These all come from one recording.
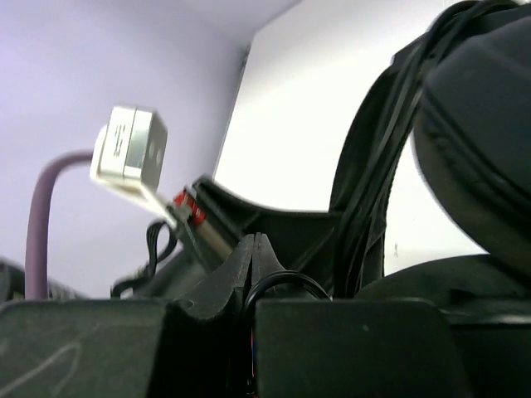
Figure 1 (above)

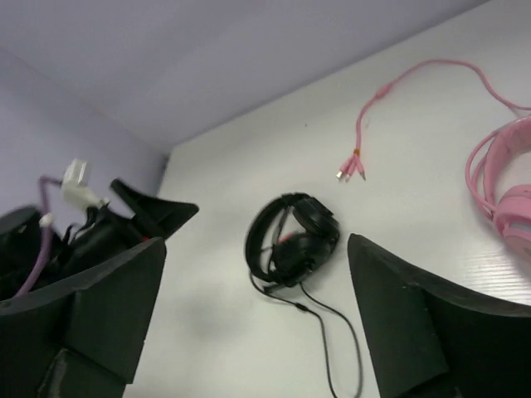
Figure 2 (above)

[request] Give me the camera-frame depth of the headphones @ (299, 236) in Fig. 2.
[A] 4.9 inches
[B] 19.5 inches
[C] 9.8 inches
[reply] B
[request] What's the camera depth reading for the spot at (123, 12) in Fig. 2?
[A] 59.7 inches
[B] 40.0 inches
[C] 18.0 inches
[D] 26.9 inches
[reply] D
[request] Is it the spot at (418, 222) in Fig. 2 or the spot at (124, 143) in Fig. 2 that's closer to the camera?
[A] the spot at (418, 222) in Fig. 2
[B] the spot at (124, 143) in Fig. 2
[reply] A
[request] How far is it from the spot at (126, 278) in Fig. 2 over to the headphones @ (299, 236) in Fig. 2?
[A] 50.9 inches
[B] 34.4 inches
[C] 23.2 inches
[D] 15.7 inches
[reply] D
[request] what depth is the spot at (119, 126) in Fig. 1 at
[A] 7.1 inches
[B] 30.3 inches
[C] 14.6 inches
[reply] A
